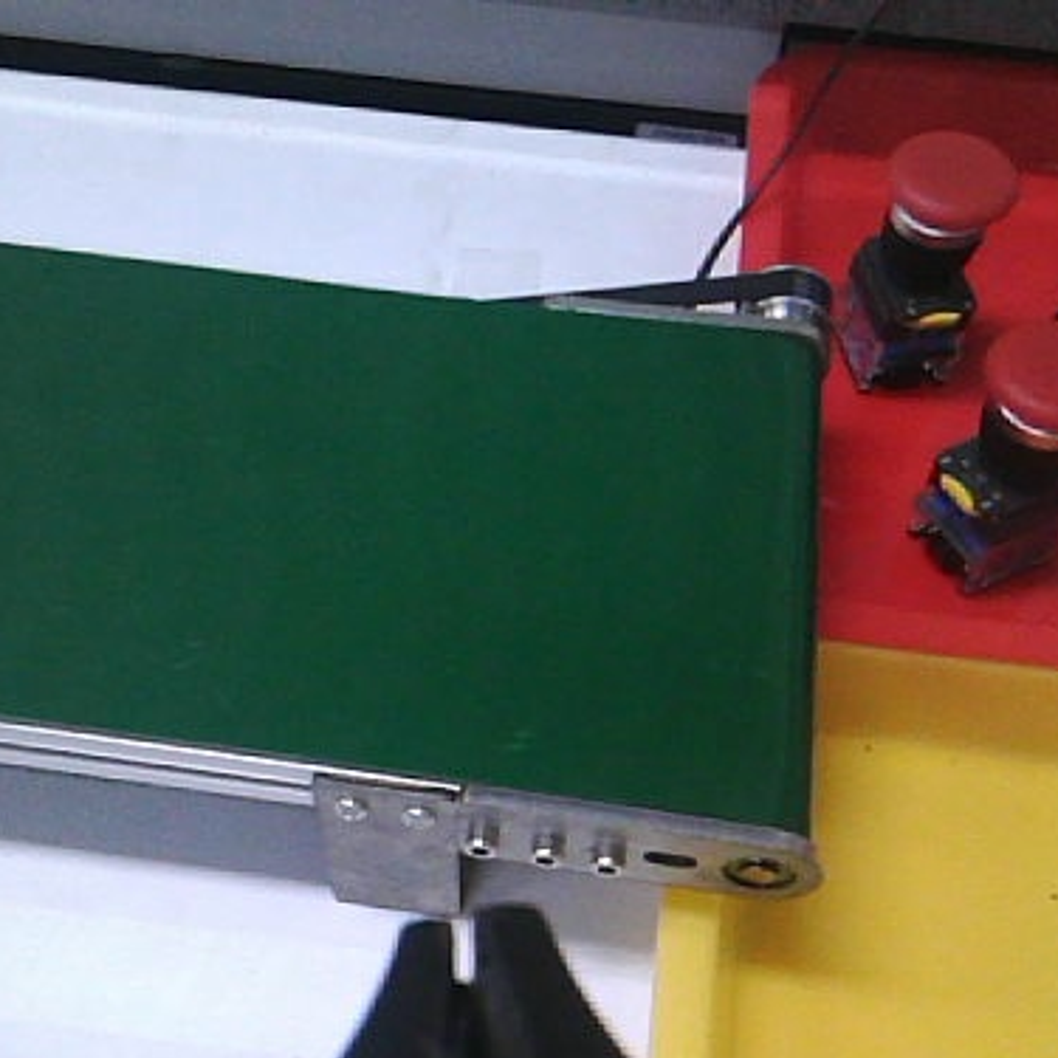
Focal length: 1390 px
Is the red button seen at x=955, y=181's width bigger than 0.9 in? -> yes
